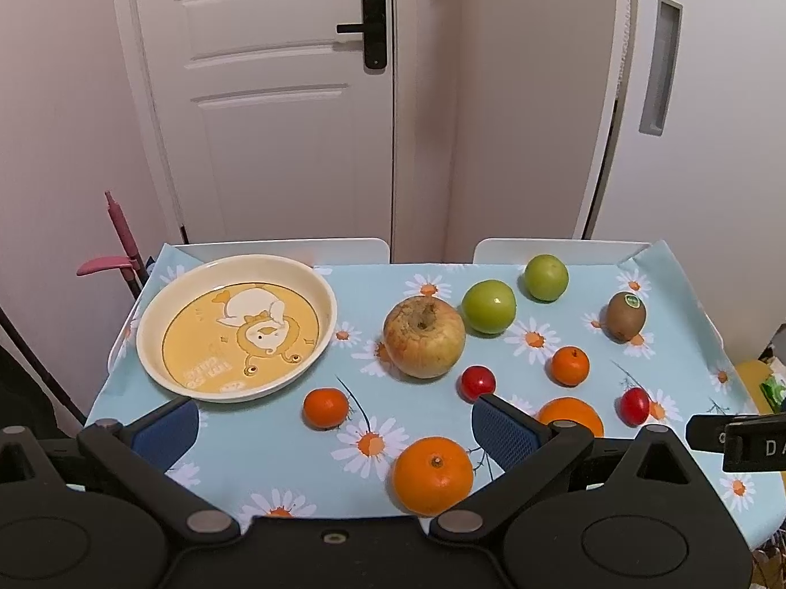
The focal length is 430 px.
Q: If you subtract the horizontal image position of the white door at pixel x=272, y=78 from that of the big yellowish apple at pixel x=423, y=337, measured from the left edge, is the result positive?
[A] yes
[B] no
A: [A] yes
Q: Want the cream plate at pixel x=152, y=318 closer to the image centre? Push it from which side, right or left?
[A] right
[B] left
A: [B] left
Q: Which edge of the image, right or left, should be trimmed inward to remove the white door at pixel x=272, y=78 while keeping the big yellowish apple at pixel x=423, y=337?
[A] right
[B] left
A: [B] left
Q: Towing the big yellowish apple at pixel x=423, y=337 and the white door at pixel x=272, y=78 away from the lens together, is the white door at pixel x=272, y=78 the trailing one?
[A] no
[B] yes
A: [A] no
